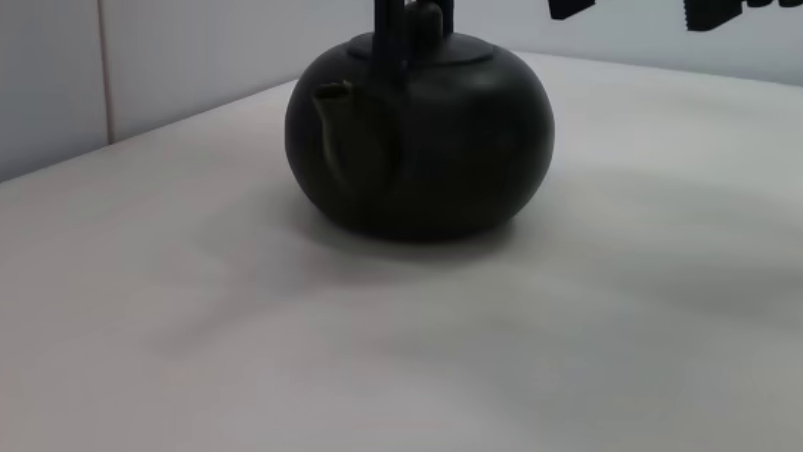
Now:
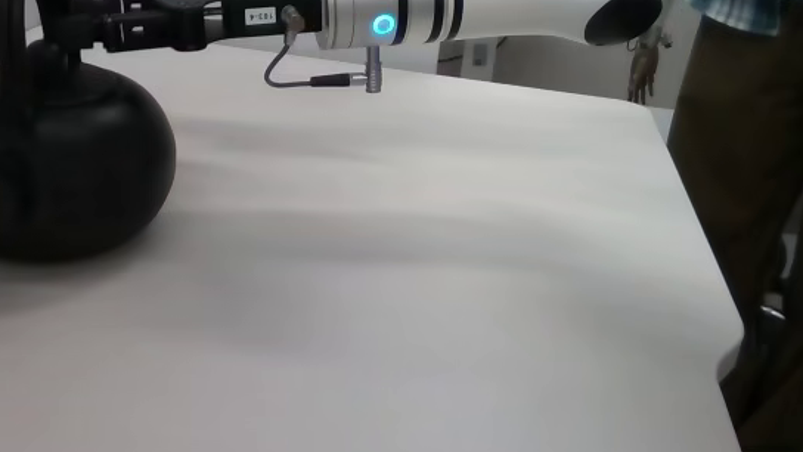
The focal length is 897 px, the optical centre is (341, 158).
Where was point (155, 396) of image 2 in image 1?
[529, 394]
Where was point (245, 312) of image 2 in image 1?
[636, 319]
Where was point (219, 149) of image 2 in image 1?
[591, 153]
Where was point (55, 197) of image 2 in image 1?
[422, 162]
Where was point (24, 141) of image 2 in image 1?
[395, 97]
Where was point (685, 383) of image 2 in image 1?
out of view
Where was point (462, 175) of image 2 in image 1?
out of view
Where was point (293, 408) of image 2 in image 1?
[710, 438]
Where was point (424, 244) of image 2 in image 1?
out of view
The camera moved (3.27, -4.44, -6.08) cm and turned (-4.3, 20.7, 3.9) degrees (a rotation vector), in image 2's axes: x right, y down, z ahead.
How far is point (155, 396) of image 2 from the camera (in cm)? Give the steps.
Match in image 1: (529, 394)
Lens distortion: small
Corrected for the turn = (529, 394) rotated by (4.3, -20.7, -3.9) degrees = (214, 318)
Shift in y = 318 - 396 = -78 px
Pixels from centre = 318 - 158 = 160 px
Depth = (focal length * move down - pixels from centre * move ahead) / shift = (897 * (-4.44) - 160 * (-6.08)) / (-78) = (-3982.68 - (-972.8)) / (-78) = -3009.88 / (-78) = 38.6 cm
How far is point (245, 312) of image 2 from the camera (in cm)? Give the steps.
Match in image 1: (636, 319)
Lens distortion: small
Corrected for the turn = (636, 319) rotated by (4.3, -20.7, -3.9) degrees = (308, 235)
Shift in y = 235 - 312 = -77 px
Pixels from centre = 235 - 158 = 77 px
Depth = (focal length * move down - pixels from centre * move ahead) / shift = (897 * (-4.44) - 77 * (-6.08)) / (-77) = (-3982.68 - (-468.16)) / (-77) = -3514.52 / (-77) = 45.6 cm
